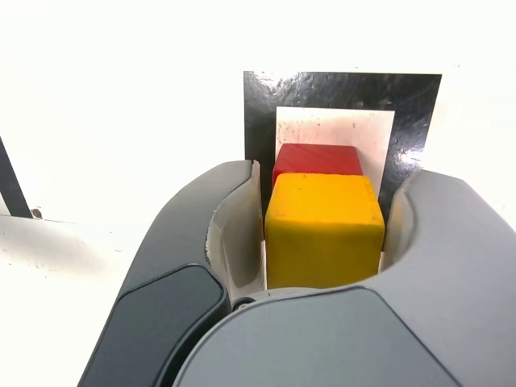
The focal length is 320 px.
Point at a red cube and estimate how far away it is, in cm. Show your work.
Pixel: (317, 159)
Edges: (275, 162), (359, 157)
Size in pixels = √((359 - 275)² + (162 - 157)²) = 84 px
Real size ≈ 4.3 cm
Distance = focal length · real size / size in pixels = 320 · 4.3 / 84 = 16.4 cm
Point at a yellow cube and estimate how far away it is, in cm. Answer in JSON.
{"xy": [322, 229], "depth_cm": 10.6}
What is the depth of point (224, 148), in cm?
18.8
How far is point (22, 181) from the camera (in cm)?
22.8
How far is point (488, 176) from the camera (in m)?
0.168
